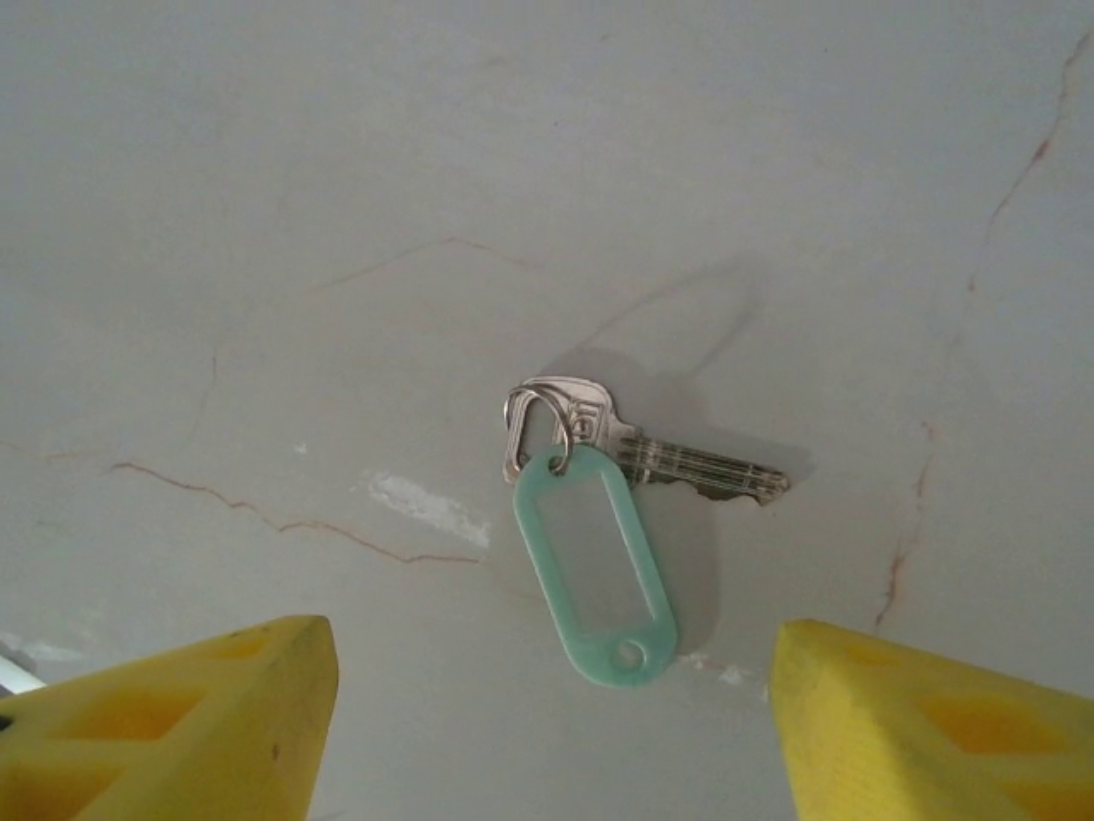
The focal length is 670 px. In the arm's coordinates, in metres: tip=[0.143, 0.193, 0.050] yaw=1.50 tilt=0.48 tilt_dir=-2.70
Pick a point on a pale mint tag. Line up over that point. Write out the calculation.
Pale mint tag: at (595, 561)
Where the gripper would land: (598, 576)
Gap right in the image ≈ 0.000 m
Gap up in the image ≈ 0.003 m
Image right, in the arm's axes = (cos(yaw), sin(yaw)) = (cos(1.50), sin(1.50)) = (0.071, 0.997)
Image up, in the arm's axes = (-sin(yaw), cos(yaw)) = (-0.997, 0.071)
Move = gap right · image right + gap up · image up = 0.000 · (0.071, 0.997) + 0.003 · (-0.997, 0.071) = (-0.003, 0.000) m
New position = tip + move = (0.143, 0.193) + (-0.003, 0.000) = (0.140, 0.193) m
Distance to move = √((-0.003)² + 0.000²) = 0.003 m
Already lined up (within 0.02 m)? 0.003 < 0.02, so yes
